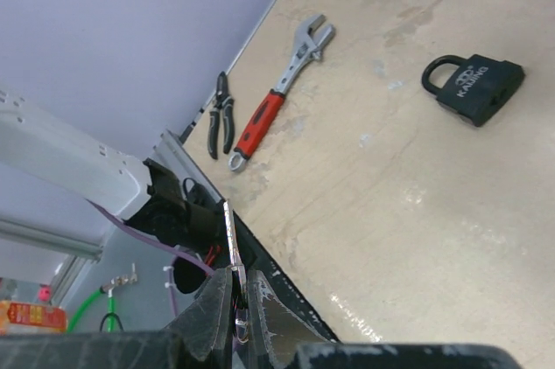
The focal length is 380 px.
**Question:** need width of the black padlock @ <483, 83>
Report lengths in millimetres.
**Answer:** ~55 millimetres

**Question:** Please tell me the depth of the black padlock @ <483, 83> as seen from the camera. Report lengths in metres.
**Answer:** ~0.333 metres

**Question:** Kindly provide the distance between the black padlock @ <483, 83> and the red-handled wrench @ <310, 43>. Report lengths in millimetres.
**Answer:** ~260 millimetres

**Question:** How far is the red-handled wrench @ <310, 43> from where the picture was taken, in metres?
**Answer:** ~0.527 metres

